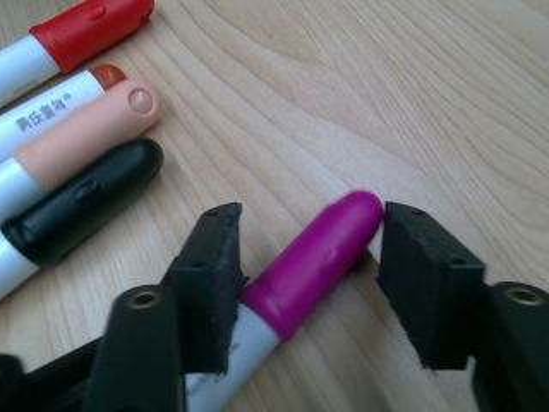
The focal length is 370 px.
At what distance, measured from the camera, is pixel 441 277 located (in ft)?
0.22

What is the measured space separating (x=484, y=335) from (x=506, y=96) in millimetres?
111

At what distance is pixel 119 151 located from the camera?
0.11m

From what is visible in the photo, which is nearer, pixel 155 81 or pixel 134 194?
pixel 134 194

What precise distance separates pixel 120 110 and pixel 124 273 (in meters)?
0.05

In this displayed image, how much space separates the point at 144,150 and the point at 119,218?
23 mm

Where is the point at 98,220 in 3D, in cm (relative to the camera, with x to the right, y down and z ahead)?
(-5.1, 0.4, 10.8)

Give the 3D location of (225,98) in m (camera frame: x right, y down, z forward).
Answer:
(-0.018, -0.040, 0.139)

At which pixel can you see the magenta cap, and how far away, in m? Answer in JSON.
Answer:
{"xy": [313, 254], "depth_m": 0.098}

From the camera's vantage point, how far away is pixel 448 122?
13.3 cm

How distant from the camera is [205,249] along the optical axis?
70 millimetres

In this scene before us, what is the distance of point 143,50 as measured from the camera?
0.15 m

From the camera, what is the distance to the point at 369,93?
0.458 feet

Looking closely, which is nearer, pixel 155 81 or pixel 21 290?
pixel 21 290

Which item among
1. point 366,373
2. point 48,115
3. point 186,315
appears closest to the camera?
point 186,315

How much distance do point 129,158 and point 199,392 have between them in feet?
0.22

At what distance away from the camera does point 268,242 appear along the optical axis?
0.11 metres

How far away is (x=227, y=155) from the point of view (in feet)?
0.42
